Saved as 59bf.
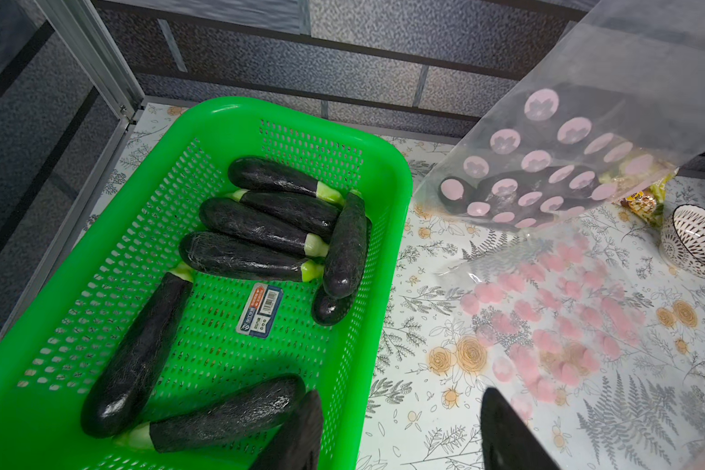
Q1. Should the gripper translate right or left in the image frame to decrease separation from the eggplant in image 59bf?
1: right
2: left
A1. 2

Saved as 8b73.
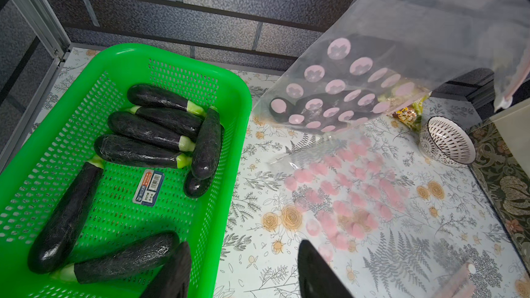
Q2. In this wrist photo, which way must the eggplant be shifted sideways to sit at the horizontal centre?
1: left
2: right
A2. 2

